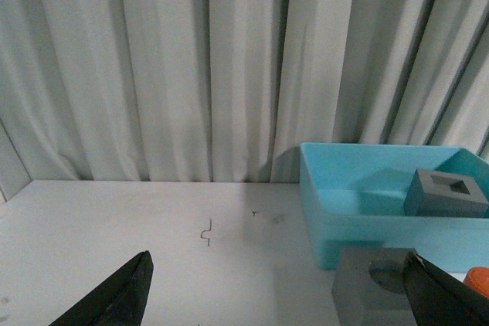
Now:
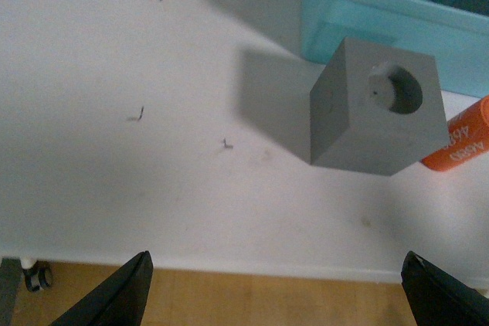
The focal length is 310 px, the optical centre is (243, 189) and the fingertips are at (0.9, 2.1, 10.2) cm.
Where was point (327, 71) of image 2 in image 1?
[339, 273]
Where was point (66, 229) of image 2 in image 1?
out of view
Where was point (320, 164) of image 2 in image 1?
out of view
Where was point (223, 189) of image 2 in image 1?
out of view
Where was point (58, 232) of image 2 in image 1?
out of view
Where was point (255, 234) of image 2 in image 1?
out of view
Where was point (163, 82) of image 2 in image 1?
[213, 302]
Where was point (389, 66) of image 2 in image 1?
[384, 261]
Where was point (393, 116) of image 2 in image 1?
[398, 297]
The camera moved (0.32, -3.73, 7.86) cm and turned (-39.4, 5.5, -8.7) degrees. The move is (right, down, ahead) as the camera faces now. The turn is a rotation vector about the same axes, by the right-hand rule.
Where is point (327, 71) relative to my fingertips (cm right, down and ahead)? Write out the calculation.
In image 1: (339, 273)
Lens distortion: small, but there's too little parallax to triangulate reliably
Depth ≈ 29.5 cm
Right of the camera ≈ 8.1 cm
Down from the camera ≈ -11.4 cm
From the fingertips = (right, down, depth) − fingertips = (8.1, -11.4, 29.5) − (0.9, 2.1, 10.2) = (7.2, -13.5, 19.3) cm
Between the fingers? no
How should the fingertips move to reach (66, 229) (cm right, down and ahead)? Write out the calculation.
In image 1: out of view, so can't triangulate
Depth ≈ 25.4 cm
Right of the camera = (x − centre x) × depth ÷ focal length = (66 − 243) × 25.4 ÷ 310 = -14.5 cm
Down from the camera = (y − centre y) × depth ÷ focal length = (229 − 189) × 25.4 ÷ 310 = 3.3 cm
From the fingertips = (right, down, depth) − fingertips = (-14.5, 3.3, 25.4) − (0.9, 2.1, 10.2) = (-15.4, 1.2, 15.2) cm
Between the fingers? no
